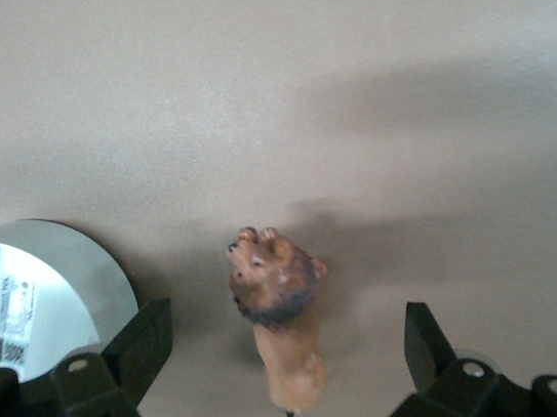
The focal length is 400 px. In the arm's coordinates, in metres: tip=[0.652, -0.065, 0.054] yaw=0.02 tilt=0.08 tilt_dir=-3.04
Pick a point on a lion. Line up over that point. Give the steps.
Lion: pixel (275, 276)
Where the gripper would land: (289, 325)
Gap right in the image ~ -0.002 m
Gap up in the image ~ 0.026 m
Image right, in the arm's axes = (cos(yaw), sin(yaw)) = (cos(0.02), sin(0.02)) = (1.000, 0.020)
Image up, in the arm's axes = (-sin(yaw), cos(yaw)) = (-0.020, 1.000)
Move = gap right * image right + gap up * image up = -0.002 * (1.000, 0.020) + 0.026 * (-0.020, 1.000) = (-0.003, 0.026) m
New position = tip + move = (0.652, -0.065) + (-0.003, 0.026) = (0.649, -0.039) m
Length of the move = sqrt((-0.003)**2 + 0.026**2) = 0.026 m
Lined up before moving (within 0.02 m)? 0.026 >= 0.02, so no
